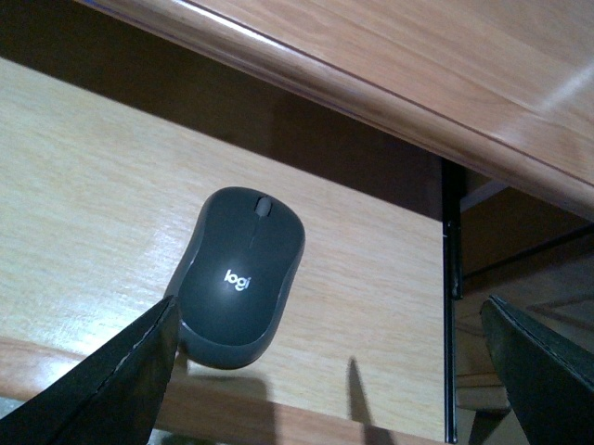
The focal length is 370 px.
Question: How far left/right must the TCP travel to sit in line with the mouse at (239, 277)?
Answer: Best guess: 33 mm to the left.

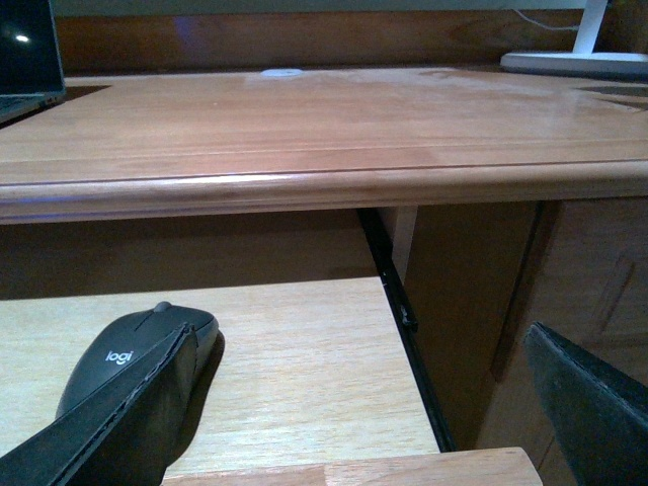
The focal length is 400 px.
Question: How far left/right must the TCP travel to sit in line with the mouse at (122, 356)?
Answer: Best guess: 96 mm to the left.

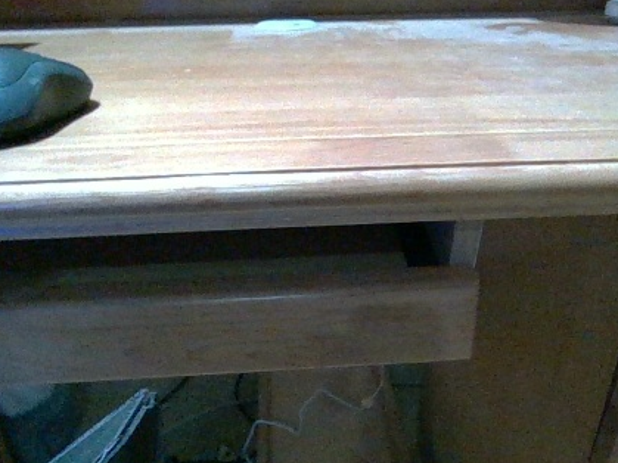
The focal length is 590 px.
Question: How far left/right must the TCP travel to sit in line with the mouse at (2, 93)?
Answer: Best guess: 172 mm to the left.

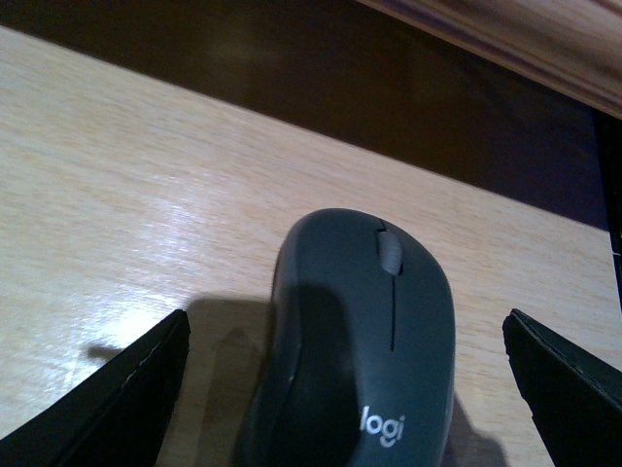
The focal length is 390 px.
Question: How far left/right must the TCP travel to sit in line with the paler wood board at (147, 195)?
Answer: Best guess: 62 mm to the left.

